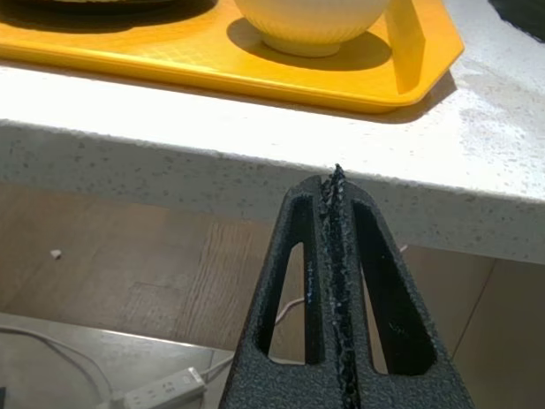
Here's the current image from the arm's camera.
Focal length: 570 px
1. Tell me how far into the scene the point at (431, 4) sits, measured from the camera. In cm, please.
43.3 centimetres.
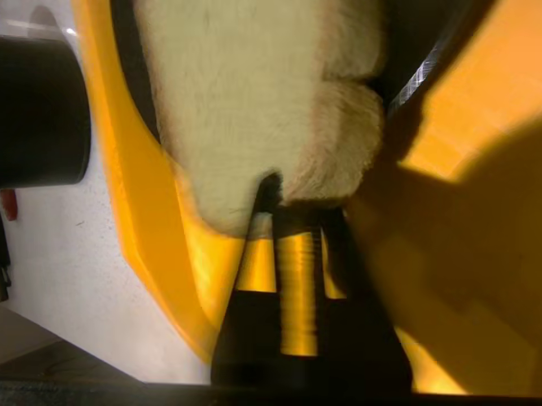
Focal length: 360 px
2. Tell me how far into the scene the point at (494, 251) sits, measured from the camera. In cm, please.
11.1 centimetres.
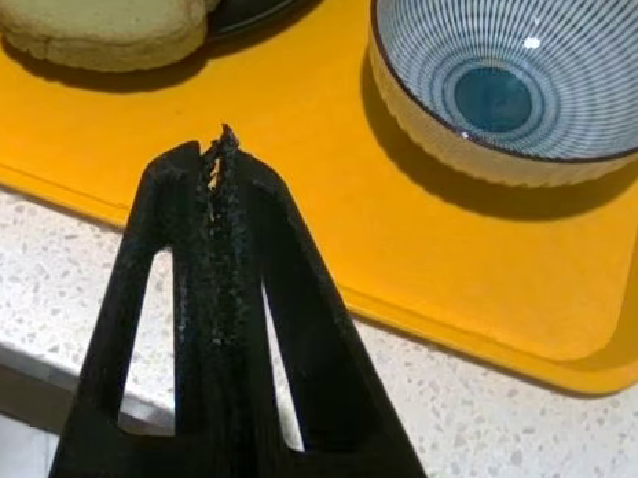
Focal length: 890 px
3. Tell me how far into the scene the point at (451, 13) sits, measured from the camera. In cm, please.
36.7 centimetres.
